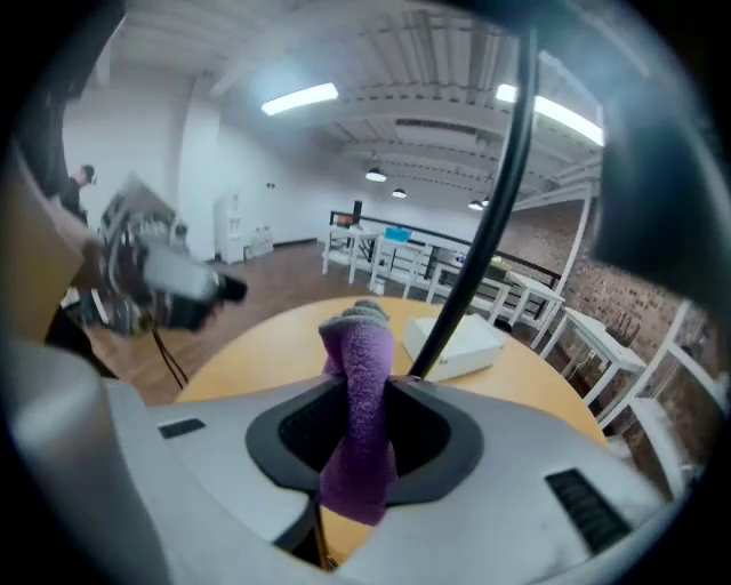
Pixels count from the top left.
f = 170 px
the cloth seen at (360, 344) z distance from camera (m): 0.1
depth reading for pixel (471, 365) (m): 0.4
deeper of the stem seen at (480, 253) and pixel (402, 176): pixel (402, 176)
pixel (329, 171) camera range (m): 4.2
